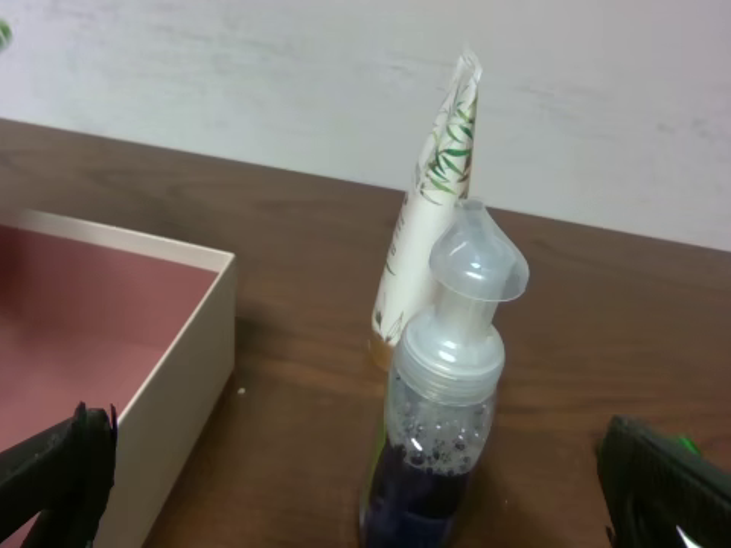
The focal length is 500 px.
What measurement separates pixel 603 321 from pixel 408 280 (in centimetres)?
23.1

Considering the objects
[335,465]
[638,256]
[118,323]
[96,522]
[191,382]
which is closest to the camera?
[96,522]

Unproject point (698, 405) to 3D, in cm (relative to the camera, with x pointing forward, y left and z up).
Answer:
(36.7, -24.6, -9.7)

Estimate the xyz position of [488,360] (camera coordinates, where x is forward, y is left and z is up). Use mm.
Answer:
(175, -43, -30)

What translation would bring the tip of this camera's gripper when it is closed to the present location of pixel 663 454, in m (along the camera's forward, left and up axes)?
(-0.019, -0.048, 0.007)

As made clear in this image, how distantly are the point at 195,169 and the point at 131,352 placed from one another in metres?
0.30

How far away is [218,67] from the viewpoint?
534 mm

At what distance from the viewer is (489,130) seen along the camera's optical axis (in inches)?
21.12

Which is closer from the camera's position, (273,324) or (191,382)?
(191,382)

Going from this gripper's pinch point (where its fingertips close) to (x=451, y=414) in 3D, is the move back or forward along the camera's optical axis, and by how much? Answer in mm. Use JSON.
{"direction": "forward", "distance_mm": 81}

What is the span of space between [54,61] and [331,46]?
0.32 metres

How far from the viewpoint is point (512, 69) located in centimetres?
49.9

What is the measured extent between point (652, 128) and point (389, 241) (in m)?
0.30

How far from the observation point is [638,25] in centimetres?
46.4

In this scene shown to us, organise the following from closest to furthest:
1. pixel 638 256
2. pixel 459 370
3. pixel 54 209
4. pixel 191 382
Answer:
pixel 459 370
pixel 191 382
pixel 54 209
pixel 638 256

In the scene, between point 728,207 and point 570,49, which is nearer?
point 570,49

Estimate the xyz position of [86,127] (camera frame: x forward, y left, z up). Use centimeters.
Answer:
(59.3, 34.2, 18.0)

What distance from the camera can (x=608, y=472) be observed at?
0.303 ft

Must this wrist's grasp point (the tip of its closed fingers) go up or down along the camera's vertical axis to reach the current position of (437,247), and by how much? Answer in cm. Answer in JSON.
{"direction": "up", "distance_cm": 4.4}

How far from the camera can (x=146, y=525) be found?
228 millimetres

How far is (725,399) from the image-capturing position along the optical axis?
0.38 m

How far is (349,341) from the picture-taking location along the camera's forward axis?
0.37 metres

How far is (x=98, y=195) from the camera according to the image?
0.49 metres

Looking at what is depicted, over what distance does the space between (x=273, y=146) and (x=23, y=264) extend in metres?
0.33

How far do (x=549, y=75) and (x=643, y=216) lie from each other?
0.668 feet

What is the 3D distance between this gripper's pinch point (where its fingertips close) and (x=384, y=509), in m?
0.13

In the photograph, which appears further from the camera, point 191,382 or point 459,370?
point 191,382
